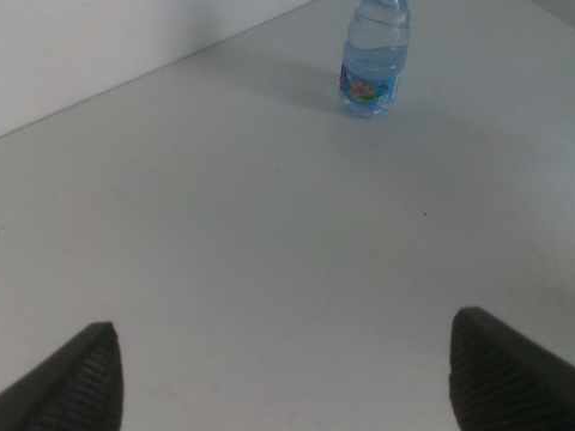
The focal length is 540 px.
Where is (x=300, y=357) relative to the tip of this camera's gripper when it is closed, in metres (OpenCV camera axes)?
(0.009, 0.089, 0.332)

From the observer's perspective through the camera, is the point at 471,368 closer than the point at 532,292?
Yes

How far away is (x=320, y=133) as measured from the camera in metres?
0.607

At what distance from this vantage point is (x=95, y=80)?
2.036 ft

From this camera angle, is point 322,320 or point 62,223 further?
point 62,223

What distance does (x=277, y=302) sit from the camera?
481 mm

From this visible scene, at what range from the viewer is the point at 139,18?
599mm

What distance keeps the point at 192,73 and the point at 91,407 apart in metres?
0.608

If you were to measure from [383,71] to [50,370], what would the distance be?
0.513 meters

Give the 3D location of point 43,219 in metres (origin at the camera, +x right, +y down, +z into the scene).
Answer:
(-0.240, 0.004, 0.532)

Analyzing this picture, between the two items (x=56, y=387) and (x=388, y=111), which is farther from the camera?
(x=388, y=111)

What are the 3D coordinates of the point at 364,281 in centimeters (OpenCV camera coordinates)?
(7.0, 6.1, 49.4)

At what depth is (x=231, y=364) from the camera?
44.7 centimetres

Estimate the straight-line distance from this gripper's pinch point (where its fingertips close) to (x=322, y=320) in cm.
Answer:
35.9

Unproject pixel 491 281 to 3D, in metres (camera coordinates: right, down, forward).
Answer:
(0.185, 0.060, 0.496)

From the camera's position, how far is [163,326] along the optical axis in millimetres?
467

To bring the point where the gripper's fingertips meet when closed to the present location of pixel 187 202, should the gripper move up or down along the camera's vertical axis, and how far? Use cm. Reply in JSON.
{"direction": "up", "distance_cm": 4.2}

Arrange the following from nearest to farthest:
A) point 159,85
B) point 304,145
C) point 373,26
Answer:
point 373,26 → point 304,145 → point 159,85

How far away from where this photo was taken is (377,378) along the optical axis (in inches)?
17.36

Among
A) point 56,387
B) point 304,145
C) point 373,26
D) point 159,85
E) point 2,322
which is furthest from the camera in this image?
point 159,85

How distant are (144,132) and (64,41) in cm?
12.1

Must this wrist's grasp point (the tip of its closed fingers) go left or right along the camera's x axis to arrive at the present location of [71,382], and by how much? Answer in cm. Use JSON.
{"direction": "left", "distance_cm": 3.8}

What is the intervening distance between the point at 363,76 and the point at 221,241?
0.224 metres

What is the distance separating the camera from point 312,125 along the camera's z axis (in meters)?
0.614

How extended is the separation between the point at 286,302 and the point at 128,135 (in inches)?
10.61

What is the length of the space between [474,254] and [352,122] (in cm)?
20.4

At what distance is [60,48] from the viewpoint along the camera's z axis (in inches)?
22.26
